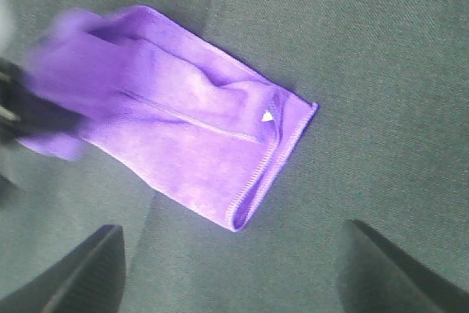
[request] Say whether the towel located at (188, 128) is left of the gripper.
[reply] Yes.
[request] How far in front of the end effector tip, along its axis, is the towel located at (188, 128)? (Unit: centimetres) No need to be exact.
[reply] 24
